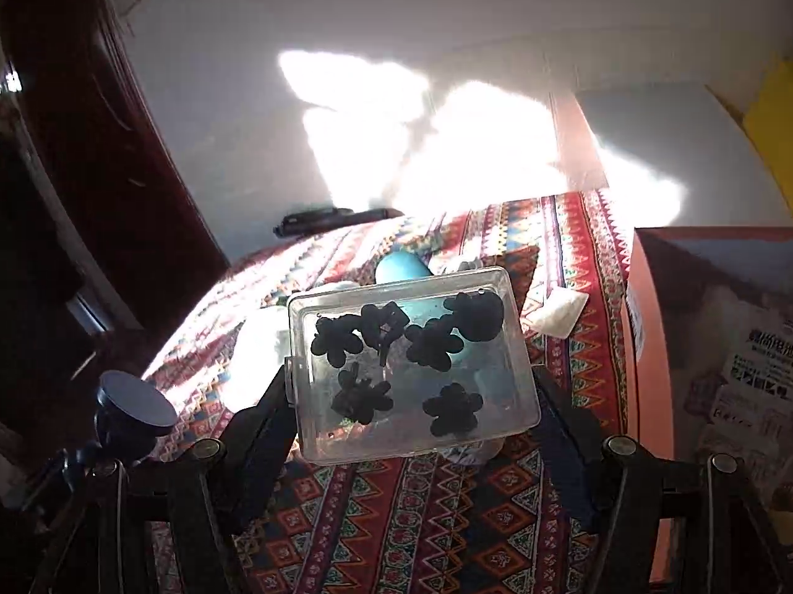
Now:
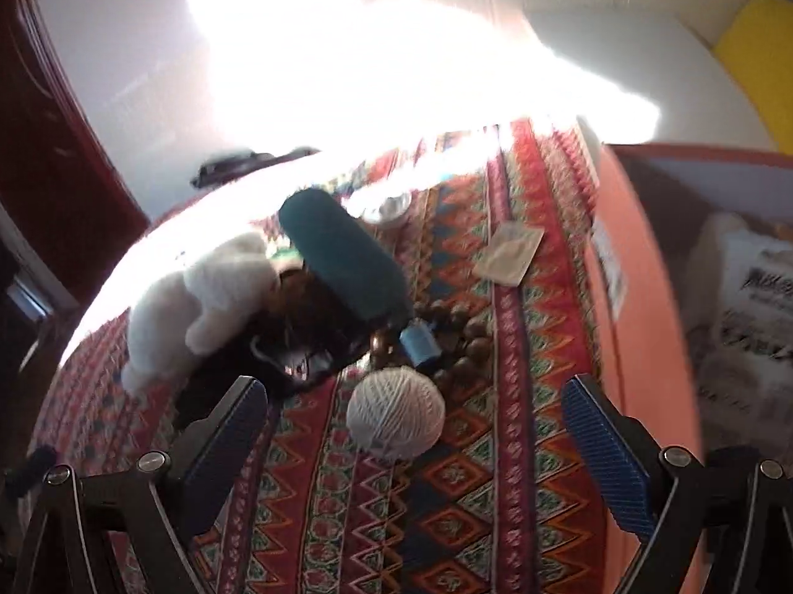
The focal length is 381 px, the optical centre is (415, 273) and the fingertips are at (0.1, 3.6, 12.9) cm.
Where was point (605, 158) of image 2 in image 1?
[633, 241]
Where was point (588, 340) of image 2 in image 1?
[617, 383]
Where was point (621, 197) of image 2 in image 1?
[643, 268]
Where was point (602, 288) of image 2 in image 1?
[631, 340]
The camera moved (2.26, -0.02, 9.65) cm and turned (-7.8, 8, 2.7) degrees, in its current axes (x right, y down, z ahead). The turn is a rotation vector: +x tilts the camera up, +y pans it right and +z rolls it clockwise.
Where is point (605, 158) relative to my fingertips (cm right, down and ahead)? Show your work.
Same point in image 1: (633, 241)
Lens distortion: too large to triangulate
Depth ≈ 23.6 cm
Right of the camera ≈ 13.5 cm
Down from the camera ≈ -8.1 cm
Offset = (right, down, depth) − fingertips = (13.5, -8.1, 23.6) − (0.1, 3.6, 12.9) = (13.4, -11.7, 10.7) cm
Would closing now pinch that exact spot? no
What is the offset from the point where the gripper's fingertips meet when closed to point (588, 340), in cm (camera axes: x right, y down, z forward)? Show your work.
Same point in image 1: (617, 383)
Lens distortion: too large to triangulate
Depth ≈ 28.3 cm
Right of the camera ≈ 14.1 cm
Down from the camera ≈ 5.4 cm
Offset = (right, down, depth) − fingertips = (14.1, 5.4, 28.3) − (0.1, 3.6, 12.9) = (14.0, 1.8, 15.4) cm
Would closing now pinch that exact spot? no
